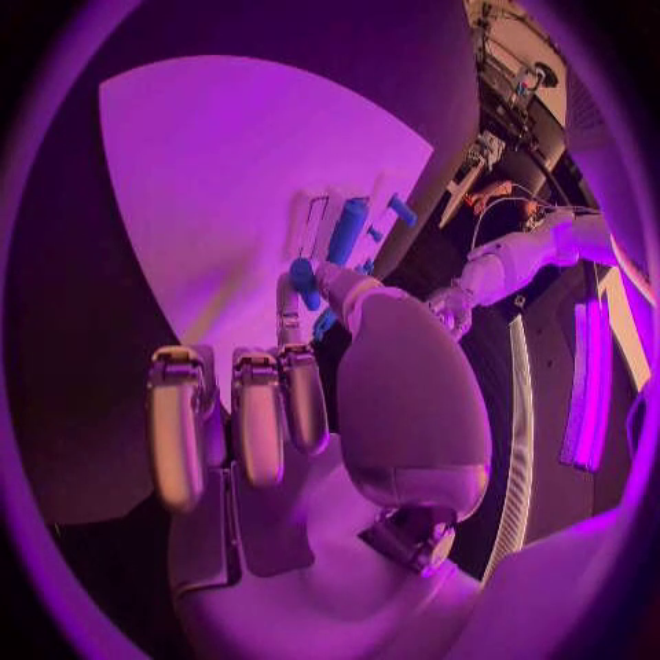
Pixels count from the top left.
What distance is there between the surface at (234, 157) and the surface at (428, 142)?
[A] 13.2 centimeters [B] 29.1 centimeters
B
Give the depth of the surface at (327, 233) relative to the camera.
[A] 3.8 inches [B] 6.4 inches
B
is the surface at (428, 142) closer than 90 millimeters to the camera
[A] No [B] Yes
A
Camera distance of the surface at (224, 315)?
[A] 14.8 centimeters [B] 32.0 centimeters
A
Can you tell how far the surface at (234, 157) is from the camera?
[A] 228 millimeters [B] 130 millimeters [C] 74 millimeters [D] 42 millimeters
C
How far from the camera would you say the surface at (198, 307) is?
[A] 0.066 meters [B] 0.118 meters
B
